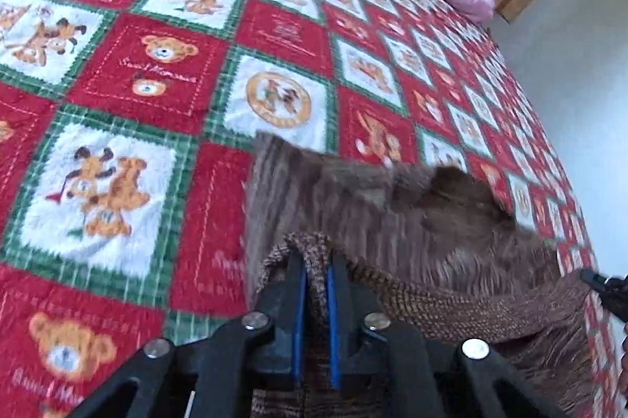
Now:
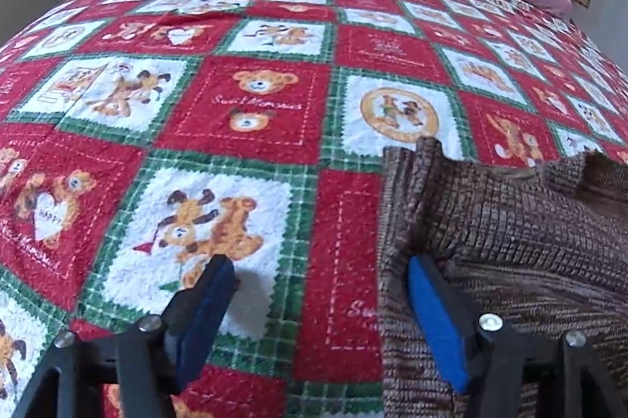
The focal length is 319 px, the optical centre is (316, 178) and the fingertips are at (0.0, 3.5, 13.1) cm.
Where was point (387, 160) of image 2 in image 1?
[259, 142]
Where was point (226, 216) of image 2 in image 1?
[122, 173]
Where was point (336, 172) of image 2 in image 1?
[214, 145]
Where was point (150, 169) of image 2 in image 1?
[60, 123]
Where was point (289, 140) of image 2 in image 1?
[181, 109]
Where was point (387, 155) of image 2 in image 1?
[260, 137]
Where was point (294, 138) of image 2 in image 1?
[185, 108]
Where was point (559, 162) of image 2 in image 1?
[411, 168]
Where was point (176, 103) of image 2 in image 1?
[87, 59]
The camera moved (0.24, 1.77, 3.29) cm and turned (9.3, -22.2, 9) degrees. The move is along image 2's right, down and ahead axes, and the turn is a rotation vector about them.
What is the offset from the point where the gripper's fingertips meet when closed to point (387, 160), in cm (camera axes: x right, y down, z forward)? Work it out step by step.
Match in image 1: (259, 142)
Lens distortion: small
Without the rotation = (259, 142) rotated by (-9.3, 22.2, -9) degrees = (383, 194)
Disparity in y = 194 − 160 = 34 px
Pixels from centre = 194 − 178 = 16 px
Depth = (focal length × move down − pixels from centre × move ahead) ÷ disparity = (319 × 1.77 − 16 × 3.29) ÷ 34 = (564.63 − 52.64) ÷ 34 = 511.99 ÷ 34 = 15.1 cm
Right of the camera = (x − centre x) × depth ÷ focal length = (387 − 316) × 15.1 ÷ 319 = 3.4 cm
Down from the camera = (y − centre y) × depth ÷ focal length = (160 − 178) × 15.1 ÷ 319 = -0.9 cm
Offset = (right, down, depth) − fingertips = (3.4, -0.9, 15.1) − (0.0, 3.5, 13.1) = (3.4, -4.4, 2.0) cm
Would closing now pinch that exact spot? no
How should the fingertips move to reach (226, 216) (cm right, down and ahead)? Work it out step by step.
Match in image 1: (122, 173)
Lens distortion: too large to triangulate
Estimated depth ≈ 13.6 cm
Right of the camera = (x − centre x) × depth ÷ focal length = (226 − 316) × 13.6 ÷ 319 = -3.8 cm
Down from the camera = (y − centre y) × depth ÷ focal length = (216 − 178) × 13.6 ÷ 319 = 1.6 cm
Offset = (right, down, depth) − fingertips = (-3.8, 1.6, 13.6) − (0.0, 3.5, 13.1) = (-3.8, -1.9, 0.5) cm
Would closing now pinch that exact spot? maybe
